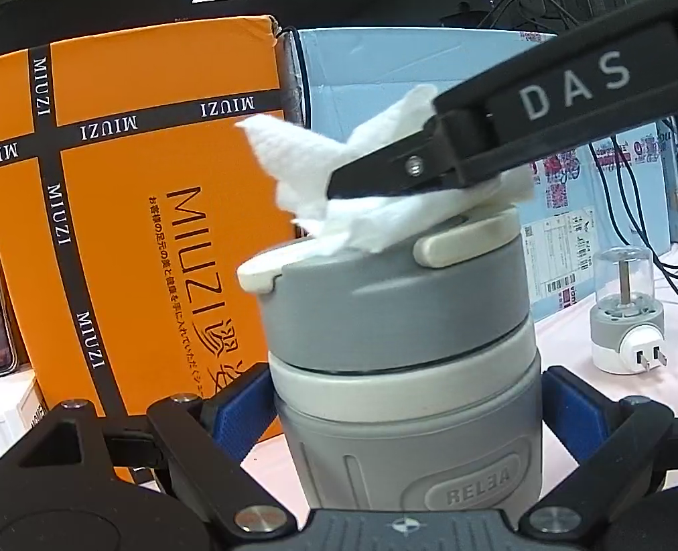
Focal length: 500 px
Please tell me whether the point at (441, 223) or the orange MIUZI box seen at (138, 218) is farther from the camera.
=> The orange MIUZI box seen at (138, 218).
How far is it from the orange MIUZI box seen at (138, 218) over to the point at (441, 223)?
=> 9.4 inches.
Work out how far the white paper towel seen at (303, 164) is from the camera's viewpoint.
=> 5.6 inches.
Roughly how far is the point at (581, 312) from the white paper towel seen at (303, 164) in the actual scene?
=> 15.6 inches.
